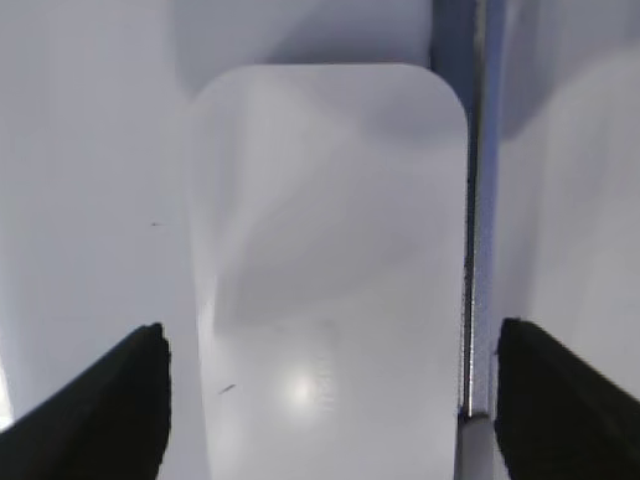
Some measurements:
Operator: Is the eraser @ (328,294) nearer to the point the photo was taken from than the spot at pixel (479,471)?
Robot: yes
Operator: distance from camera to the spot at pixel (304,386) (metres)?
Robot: about 0.15 metres
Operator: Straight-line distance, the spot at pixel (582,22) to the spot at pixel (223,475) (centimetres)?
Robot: about 15 centimetres
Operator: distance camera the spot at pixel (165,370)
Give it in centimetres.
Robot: about 12 centimetres
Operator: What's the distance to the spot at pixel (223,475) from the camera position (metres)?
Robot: about 0.16 metres
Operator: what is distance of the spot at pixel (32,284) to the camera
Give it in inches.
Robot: about 7 inches
